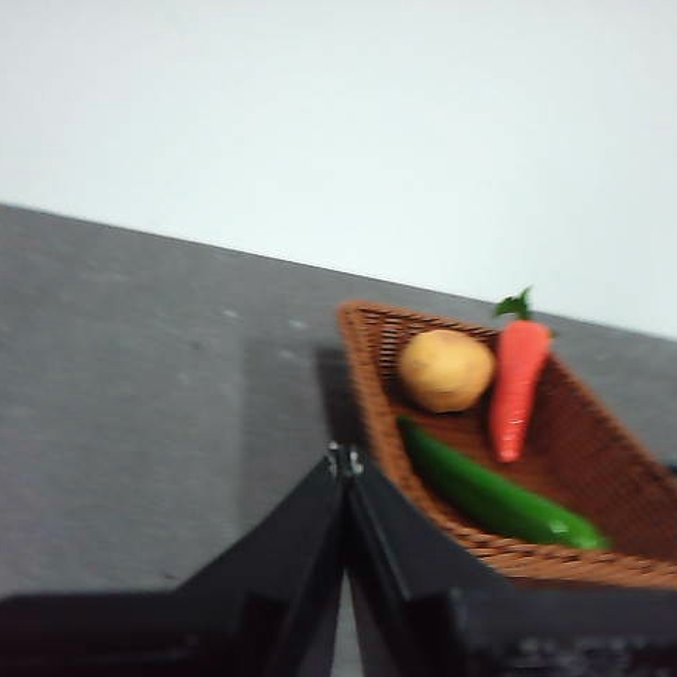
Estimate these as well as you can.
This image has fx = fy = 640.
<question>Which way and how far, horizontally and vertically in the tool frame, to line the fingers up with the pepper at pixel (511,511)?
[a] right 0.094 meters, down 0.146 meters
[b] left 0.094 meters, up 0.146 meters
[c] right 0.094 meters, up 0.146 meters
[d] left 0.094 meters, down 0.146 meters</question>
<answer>[a]</answer>
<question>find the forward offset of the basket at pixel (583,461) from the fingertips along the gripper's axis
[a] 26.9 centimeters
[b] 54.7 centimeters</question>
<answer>[a]</answer>
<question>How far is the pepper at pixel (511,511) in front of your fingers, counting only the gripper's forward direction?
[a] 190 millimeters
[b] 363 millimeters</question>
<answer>[a]</answer>
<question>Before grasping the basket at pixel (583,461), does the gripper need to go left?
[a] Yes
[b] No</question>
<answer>[b]</answer>
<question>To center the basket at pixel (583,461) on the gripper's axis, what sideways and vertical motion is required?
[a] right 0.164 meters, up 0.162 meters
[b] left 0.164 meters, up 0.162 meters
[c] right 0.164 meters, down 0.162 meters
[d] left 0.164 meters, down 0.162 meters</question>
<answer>[c]</answer>
